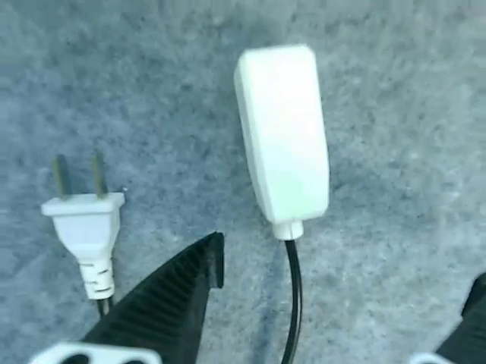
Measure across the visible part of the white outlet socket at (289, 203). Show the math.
Physical size ≈ 2.1 cm
Opposite edges: (261, 207), (328, 199)
Size in the image = √((328 − 261)² + (207 − 199)²) = 67 px
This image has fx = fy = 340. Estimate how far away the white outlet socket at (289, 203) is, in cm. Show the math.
Distance = focal length × physical size ÷ size in the image = 340 × 2.1 ÷ 67 = 10.7 cm
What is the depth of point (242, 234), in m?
0.131
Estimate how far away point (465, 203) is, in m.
0.129
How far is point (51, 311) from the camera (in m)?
0.136
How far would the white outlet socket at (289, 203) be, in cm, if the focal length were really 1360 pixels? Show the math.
Distance = focal length × physical size ÷ size in the image = 1360 × 2.1 ÷ 67 = 42.6 cm
